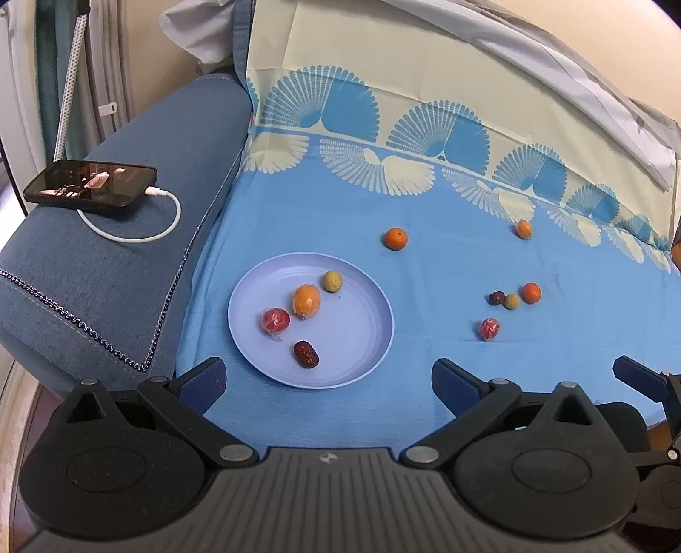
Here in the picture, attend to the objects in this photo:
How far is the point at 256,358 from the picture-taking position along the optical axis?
1.129 ft

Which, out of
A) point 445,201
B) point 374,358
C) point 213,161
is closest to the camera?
point 374,358

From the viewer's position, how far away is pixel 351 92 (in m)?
0.620

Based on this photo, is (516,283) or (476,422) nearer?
(476,422)

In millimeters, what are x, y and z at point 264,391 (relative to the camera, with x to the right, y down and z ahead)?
(-74, 117, 328)

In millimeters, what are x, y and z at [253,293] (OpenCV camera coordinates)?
(-100, 13, 402)

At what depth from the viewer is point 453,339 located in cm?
42.1

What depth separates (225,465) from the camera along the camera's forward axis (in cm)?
5.6

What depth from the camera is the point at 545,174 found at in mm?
722

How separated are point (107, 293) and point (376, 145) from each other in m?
0.656

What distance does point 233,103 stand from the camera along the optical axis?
0.549m

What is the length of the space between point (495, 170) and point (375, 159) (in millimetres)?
342

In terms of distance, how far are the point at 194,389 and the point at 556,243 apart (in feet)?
2.687

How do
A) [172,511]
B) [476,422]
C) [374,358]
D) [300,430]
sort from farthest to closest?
[374,358], [300,430], [476,422], [172,511]

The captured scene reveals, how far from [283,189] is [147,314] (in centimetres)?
38.6

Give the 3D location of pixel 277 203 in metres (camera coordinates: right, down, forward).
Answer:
(-0.097, -0.147, 0.558)

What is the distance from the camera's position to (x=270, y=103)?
0.614 meters

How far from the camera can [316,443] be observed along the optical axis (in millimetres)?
303

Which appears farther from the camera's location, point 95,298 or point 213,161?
point 213,161

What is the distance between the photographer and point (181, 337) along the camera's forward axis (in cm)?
33.4

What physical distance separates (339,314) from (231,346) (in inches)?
5.71

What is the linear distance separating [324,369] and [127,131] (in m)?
0.444

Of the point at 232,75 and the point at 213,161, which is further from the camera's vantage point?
the point at 232,75
